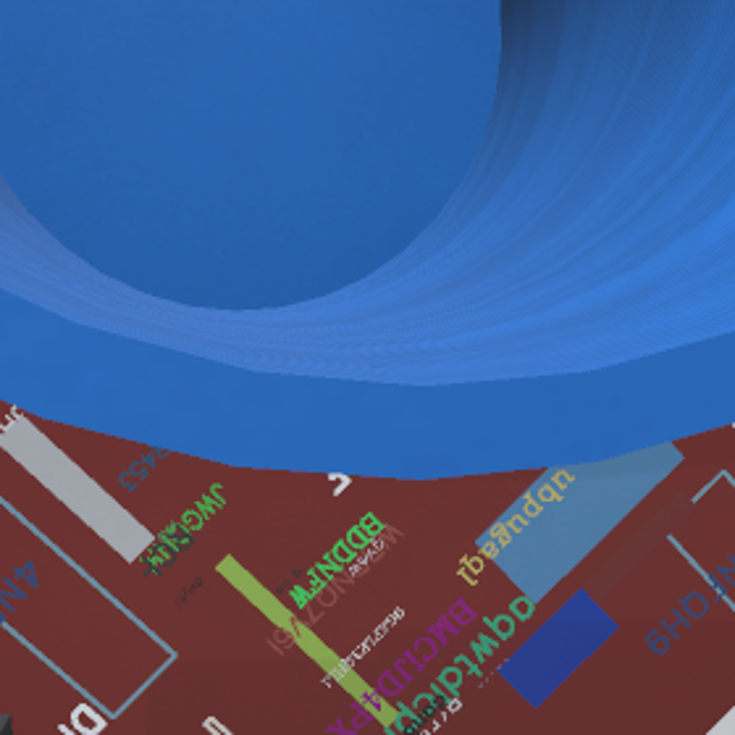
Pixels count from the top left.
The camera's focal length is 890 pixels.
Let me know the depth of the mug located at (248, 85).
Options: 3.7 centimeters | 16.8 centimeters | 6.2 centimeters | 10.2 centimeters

10.2 centimeters

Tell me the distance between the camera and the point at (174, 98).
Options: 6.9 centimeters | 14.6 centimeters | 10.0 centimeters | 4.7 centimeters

10.0 centimeters

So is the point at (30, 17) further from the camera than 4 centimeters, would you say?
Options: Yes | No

Yes

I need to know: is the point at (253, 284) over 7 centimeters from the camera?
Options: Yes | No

Yes

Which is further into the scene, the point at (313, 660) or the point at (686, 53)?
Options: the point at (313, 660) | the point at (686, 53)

the point at (313, 660)

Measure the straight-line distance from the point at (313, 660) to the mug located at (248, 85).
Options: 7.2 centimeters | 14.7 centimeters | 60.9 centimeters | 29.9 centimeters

7.2 centimeters

